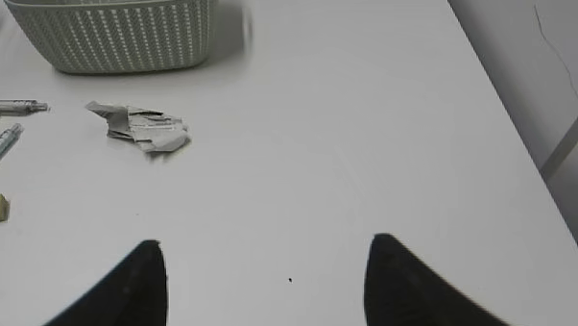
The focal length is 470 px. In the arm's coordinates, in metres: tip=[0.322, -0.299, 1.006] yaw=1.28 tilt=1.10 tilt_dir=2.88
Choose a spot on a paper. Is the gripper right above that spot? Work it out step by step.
Paper: at (156, 132)
Where the gripper would land: below the image
Offset right in the image ≈ -0.110 m
Offset up in the image ≈ 0.250 m
Image right, in the arm's axes = (cos(yaw), sin(yaw)) = (cos(1.28), sin(1.28)) = (0.287, 0.958)
Image up, in the arm's axes = (-sin(yaw), cos(yaw)) = (-0.958, 0.287)
Move = offset right × image right + offset up × image up = -0.110 × (0.287, 0.958) + 0.250 × (-0.958, 0.287) = (-0.271, -0.034) m
New position = tip + move = (0.322, -0.299) + (-0.271, -0.034) = (0.051, -0.333) m
Distance to move = √((-0.271)² + (-0.034)²) = 0.273 m
Lined up (within 0.02 m)? 0.273 ≥ 0.02, so no
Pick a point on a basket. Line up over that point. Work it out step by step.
Basket: at (94, 16)
Where the gripper would land: below the image
Offset right in the image ≈ -0.163 m
Offset up in the image ≈ 0.334 m
Image right, in the arm's axes = (cos(yaw), sin(yaw)) = (cos(1.28), sin(1.28)) = (0.287, 0.958)
Image up, in the arm's axes = (-sin(yaw), cos(yaw)) = (-0.958, 0.287)
Move = offset right × image right + offset up × image up = -0.163 × (0.287, 0.958) + 0.334 × (-0.958, 0.287) = (-0.367, -0.060) m
New position = tip + move = (0.322, -0.299) + (-0.367, -0.060) = (-0.045, -0.359) m
Distance to move = √((-0.367)² + (-0.060)²) = 0.372 m
Lined up to begin with (within 0.02 m)? 0.372 ≥ 0.02, so no
